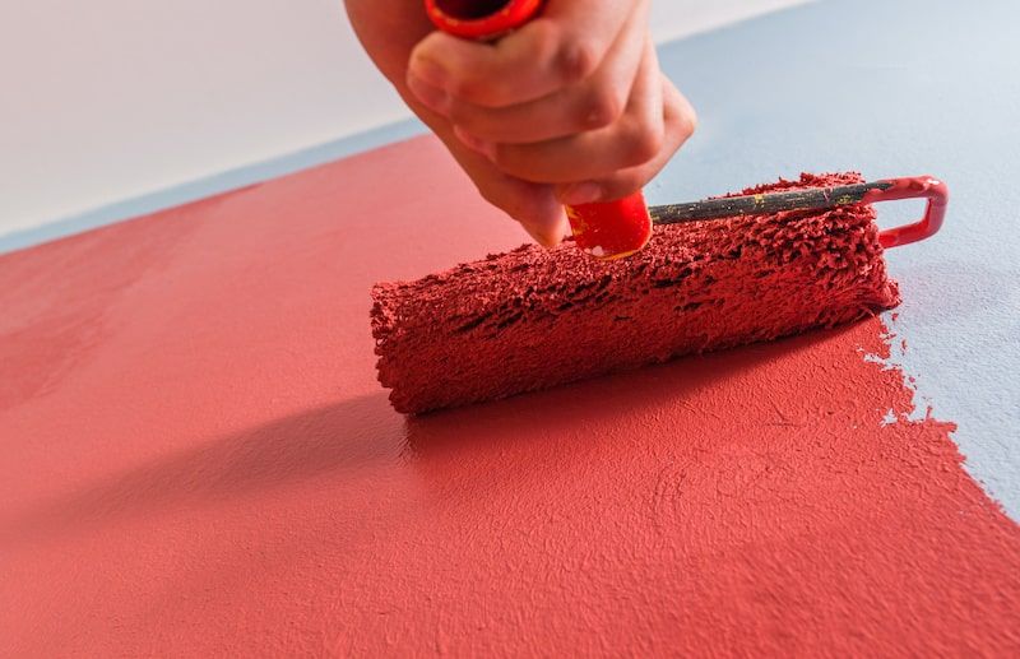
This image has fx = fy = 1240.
[request] Find the distance between the paint roller seen at (647, 291) and the camera. (in centimetres)
[reply] About 53.1 cm from the camera.
